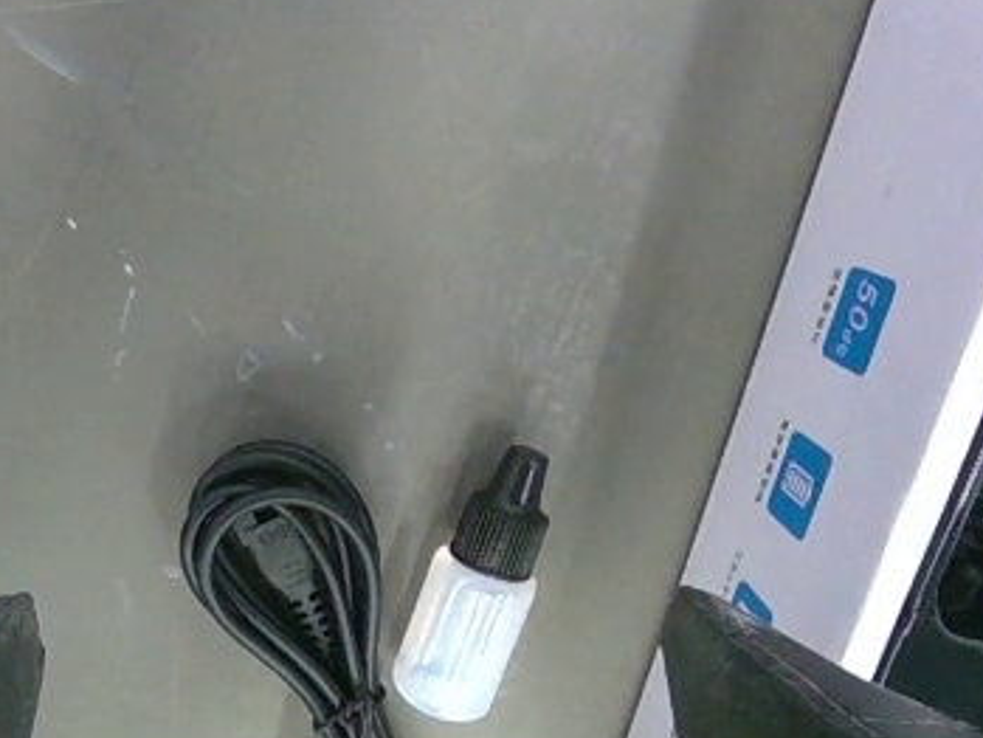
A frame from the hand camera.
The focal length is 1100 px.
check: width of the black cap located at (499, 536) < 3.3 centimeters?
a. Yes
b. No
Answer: a.
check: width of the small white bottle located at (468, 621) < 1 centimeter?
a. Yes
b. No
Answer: b.
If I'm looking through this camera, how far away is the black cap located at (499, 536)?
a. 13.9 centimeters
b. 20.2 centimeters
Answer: b.
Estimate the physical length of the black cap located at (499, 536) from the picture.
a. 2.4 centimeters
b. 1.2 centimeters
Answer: a.
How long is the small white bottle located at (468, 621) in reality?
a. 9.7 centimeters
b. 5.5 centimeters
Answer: b.
